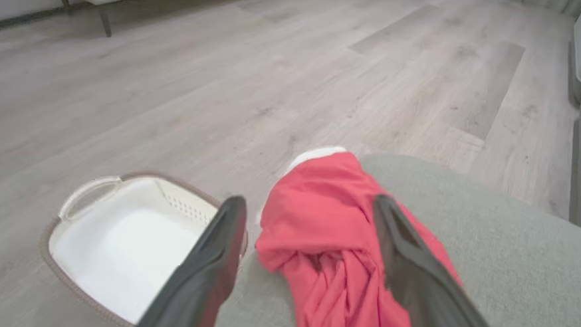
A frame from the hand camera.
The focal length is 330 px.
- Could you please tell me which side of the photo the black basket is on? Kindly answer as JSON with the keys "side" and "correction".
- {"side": "left", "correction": "The basket is white, not black."}
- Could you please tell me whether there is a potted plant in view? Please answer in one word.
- No
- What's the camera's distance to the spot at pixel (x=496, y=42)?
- Roughly 1.883 meters from the viewpoint.
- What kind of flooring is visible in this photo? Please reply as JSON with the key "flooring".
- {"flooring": "light greyish wood-look planks"}
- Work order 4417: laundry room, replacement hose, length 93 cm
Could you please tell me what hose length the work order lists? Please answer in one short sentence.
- The work order lists a hose length of 93 cm.
